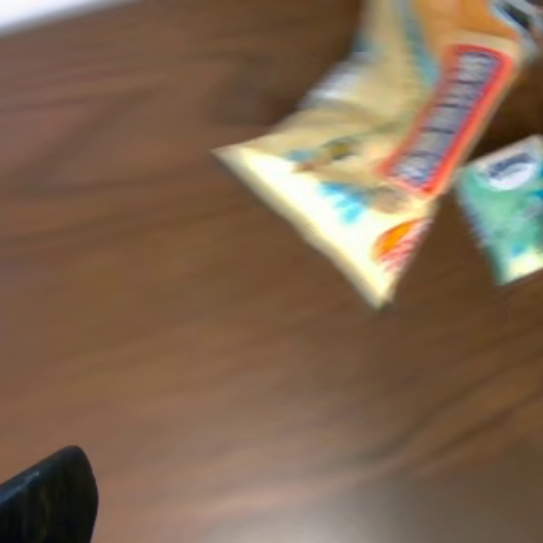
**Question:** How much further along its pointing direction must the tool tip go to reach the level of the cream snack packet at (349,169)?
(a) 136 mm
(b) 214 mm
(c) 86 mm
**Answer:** b

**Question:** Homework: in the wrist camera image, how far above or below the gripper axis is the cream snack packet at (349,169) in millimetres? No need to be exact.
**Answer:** 12 mm up

